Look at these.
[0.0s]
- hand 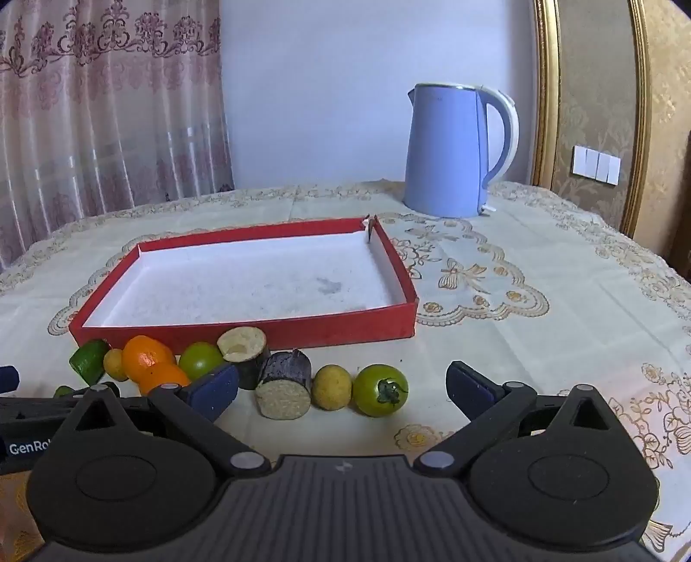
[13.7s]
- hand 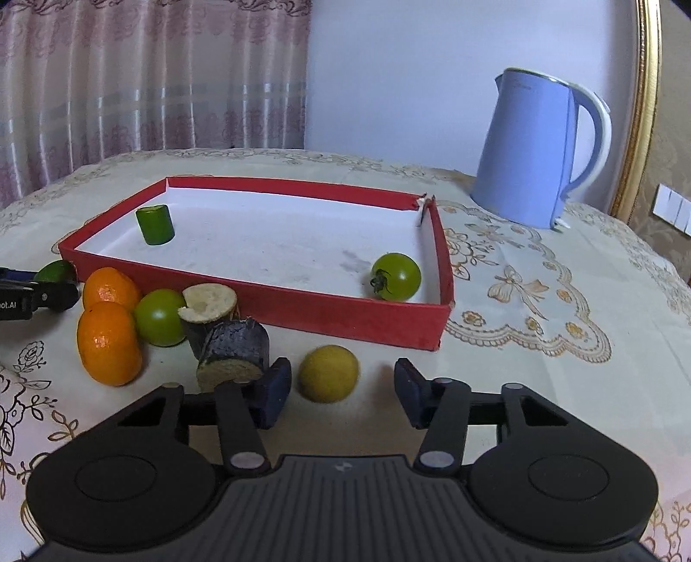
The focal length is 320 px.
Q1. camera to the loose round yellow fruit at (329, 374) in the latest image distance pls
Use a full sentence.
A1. In camera coordinates, the loose round yellow fruit at (329, 374) in the latest image has a depth of 146 millimeters.

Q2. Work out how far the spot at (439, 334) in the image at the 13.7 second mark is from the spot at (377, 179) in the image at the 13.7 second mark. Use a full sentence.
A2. The spot at (439, 334) in the image at the 13.7 second mark and the spot at (377, 179) in the image at the 13.7 second mark sit about 371 millimeters from each other.

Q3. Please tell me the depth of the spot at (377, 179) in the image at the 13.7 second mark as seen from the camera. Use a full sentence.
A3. The spot at (377, 179) in the image at the 13.7 second mark is at a depth of 492 millimeters.

